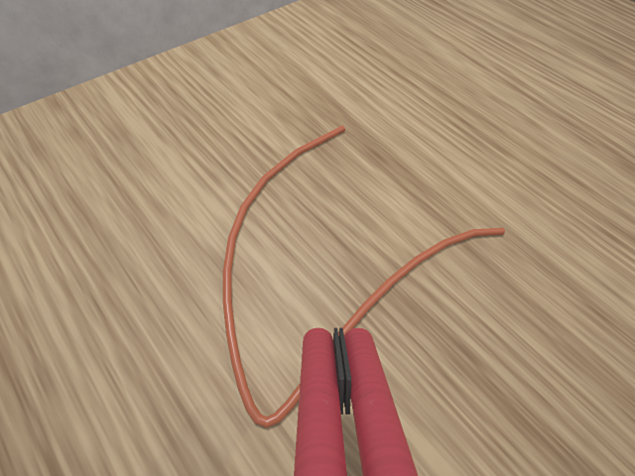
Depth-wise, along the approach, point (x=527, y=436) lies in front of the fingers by 3.8 cm.
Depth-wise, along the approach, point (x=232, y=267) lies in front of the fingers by 9.9 cm.
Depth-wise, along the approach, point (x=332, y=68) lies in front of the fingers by 25.5 cm.
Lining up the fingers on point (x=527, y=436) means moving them 11.5 cm right and 8.4 cm down.
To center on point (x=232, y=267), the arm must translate left.
